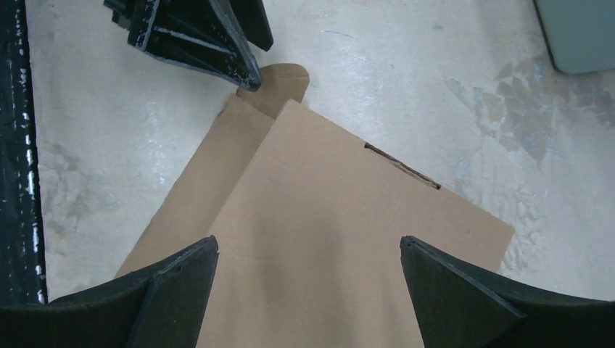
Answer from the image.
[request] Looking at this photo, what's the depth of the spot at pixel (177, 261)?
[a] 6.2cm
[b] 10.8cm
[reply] [b]
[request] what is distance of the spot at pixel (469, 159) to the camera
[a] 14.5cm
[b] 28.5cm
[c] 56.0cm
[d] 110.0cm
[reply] [b]
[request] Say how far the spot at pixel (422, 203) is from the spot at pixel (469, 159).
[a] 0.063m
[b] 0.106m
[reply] [b]
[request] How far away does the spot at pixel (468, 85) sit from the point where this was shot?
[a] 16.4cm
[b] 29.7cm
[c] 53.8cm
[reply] [b]
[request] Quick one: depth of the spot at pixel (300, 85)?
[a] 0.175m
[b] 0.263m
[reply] [b]
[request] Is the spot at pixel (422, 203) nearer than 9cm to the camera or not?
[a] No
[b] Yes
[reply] [a]
